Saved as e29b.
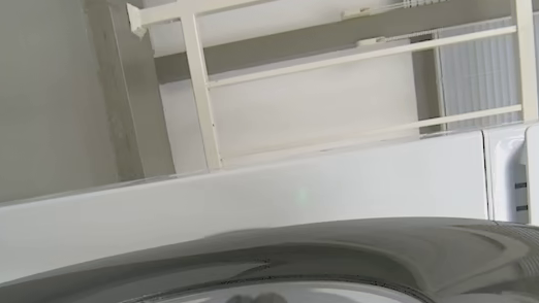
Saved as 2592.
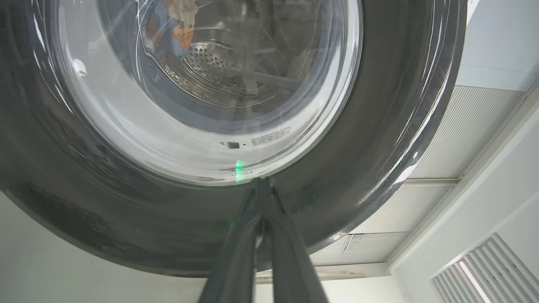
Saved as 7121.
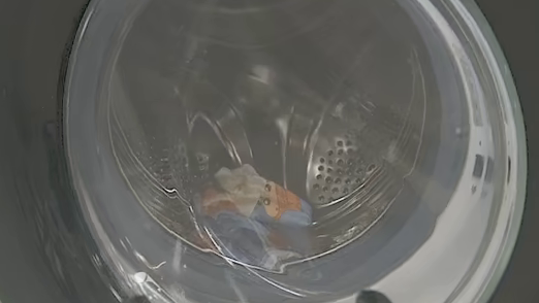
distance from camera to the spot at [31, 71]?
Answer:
Roughly 33.5 centimetres
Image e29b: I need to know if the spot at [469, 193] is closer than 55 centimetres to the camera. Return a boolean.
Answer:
True
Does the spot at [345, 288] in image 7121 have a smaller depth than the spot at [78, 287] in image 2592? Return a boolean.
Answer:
True
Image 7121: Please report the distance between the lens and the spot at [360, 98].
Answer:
Roughly 41.2 centimetres
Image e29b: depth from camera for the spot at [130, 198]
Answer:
Roughly 48.7 centimetres
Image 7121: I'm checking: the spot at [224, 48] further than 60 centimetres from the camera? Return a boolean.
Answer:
False
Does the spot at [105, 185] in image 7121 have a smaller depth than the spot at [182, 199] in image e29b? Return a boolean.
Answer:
True
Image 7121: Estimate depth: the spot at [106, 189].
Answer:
Roughly 39.3 centimetres
